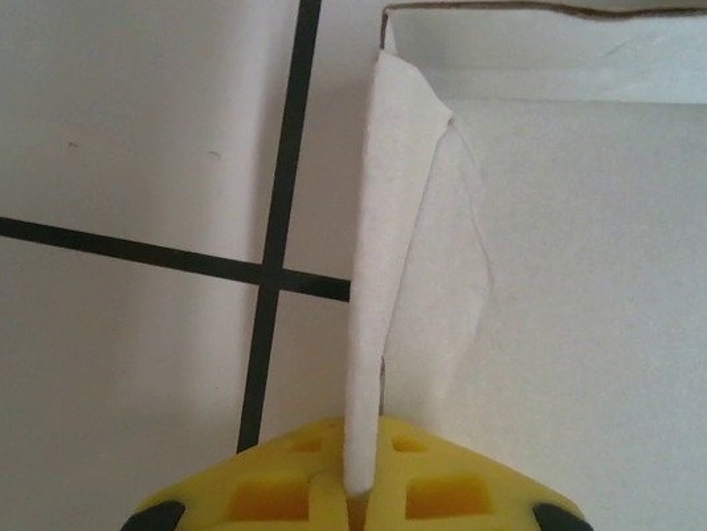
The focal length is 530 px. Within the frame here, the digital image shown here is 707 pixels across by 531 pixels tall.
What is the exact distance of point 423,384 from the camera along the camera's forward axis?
0.093 meters

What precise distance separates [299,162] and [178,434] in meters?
0.058

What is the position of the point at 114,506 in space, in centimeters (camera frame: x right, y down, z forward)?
(-4.9, 4.9, 10.6)

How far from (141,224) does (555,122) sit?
0.250 ft

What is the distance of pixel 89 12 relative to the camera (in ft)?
0.314

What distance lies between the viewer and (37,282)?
4.07 inches

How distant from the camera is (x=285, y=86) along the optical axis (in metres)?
0.091

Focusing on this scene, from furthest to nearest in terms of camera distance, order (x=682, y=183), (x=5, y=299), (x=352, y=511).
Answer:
(x=5, y=299) → (x=682, y=183) → (x=352, y=511)

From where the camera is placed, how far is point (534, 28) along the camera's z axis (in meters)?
0.080

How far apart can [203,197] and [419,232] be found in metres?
0.040

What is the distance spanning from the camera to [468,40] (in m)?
0.083

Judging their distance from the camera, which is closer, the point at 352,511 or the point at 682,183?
the point at 352,511

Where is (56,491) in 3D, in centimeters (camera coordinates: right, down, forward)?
(-6.2, 4.7, 10.8)

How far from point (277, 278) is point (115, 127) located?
0.042 meters

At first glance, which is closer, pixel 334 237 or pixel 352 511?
pixel 352 511

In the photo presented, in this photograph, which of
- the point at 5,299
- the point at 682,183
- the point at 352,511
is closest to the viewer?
the point at 352,511

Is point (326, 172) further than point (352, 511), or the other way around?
point (326, 172)

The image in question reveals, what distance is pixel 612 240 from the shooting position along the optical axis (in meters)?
0.086

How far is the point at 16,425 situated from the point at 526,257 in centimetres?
10.7

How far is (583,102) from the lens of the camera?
0.085 meters

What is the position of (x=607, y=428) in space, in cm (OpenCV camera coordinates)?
(4.3, 2.7, 8.9)

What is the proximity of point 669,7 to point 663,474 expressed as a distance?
0.247 ft

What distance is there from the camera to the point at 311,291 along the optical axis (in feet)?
0.311
